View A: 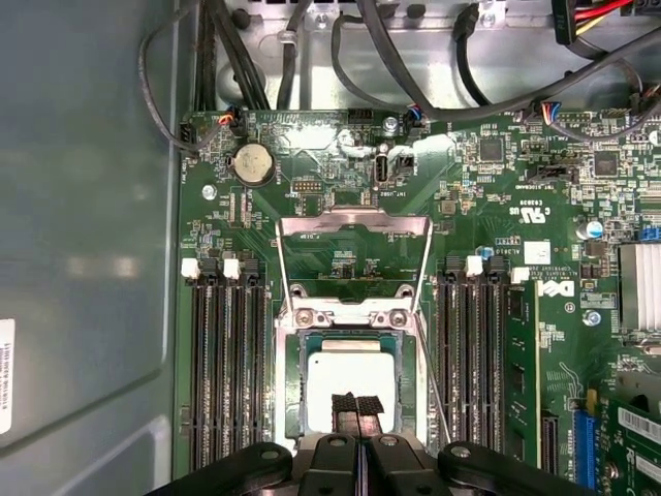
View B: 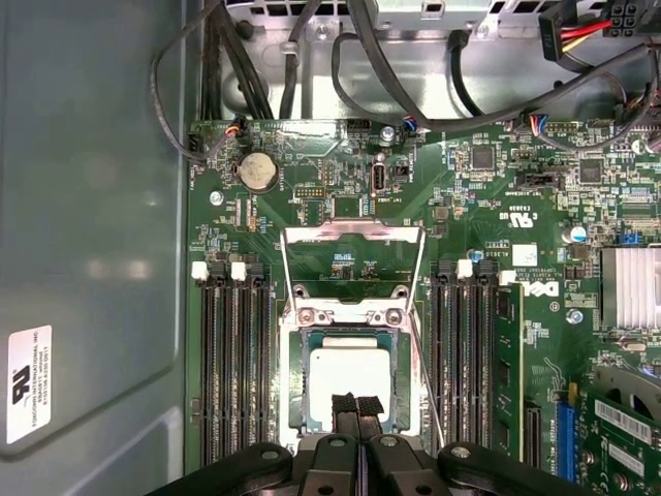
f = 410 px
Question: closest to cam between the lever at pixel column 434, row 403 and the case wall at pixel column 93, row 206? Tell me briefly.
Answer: The case wall, I think.

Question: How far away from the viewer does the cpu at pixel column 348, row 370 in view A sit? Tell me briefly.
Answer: The cpu at pixel column 348, row 370 in view A sits about 19.8 cm away.

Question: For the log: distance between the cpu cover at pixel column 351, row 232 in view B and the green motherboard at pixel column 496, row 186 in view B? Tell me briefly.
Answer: Roughly 8.3 cm in a straight line.

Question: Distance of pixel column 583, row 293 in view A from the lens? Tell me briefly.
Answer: 20.4 cm or so.

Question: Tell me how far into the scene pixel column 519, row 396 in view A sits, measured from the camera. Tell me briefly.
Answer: Approximately 18.5 cm.

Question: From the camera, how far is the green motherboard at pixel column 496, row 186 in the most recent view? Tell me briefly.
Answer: Somewhere near 22.2 cm.

